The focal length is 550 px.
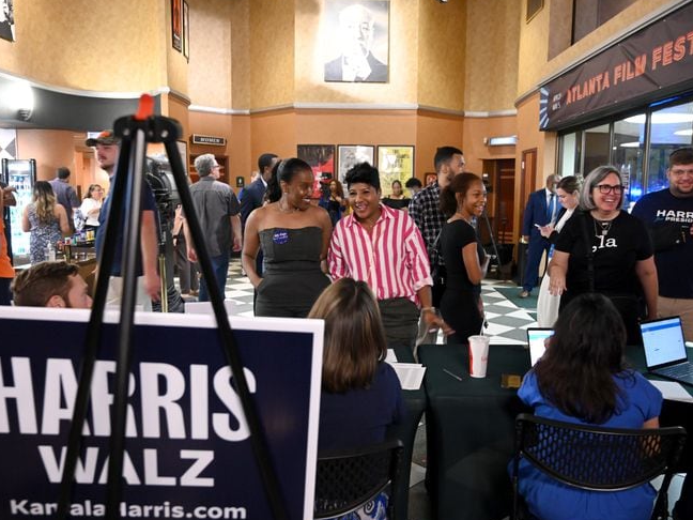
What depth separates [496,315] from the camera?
6.12m

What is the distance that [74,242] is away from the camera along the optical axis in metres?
5.32

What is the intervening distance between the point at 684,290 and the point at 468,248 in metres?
1.34

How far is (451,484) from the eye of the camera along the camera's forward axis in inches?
78.7

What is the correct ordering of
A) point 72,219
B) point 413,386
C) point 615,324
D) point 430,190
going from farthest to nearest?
point 72,219 → point 430,190 → point 413,386 → point 615,324

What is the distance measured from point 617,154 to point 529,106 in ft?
9.10

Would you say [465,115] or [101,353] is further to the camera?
[465,115]

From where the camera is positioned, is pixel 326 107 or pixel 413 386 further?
pixel 326 107

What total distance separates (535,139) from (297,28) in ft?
17.4

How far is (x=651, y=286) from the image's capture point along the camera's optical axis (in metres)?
2.63

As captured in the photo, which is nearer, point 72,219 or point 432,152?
point 72,219

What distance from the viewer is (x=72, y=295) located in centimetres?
175

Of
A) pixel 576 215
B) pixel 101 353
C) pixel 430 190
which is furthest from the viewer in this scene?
pixel 430 190

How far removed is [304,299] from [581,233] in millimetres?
1433

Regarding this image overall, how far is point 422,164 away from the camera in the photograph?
1120 cm

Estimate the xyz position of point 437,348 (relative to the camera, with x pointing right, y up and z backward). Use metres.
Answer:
(0.42, -0.40, -2.46)

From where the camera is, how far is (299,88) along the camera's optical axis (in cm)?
1101

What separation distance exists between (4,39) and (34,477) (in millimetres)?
9139

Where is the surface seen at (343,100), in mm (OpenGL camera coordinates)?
(-46, 3236, -11020)

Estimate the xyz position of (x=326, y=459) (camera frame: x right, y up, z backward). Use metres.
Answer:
(-0.05, -0.49, -1.36)

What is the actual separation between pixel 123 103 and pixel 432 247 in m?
8.24

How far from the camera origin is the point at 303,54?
10906 millimetres

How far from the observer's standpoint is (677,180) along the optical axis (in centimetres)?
305
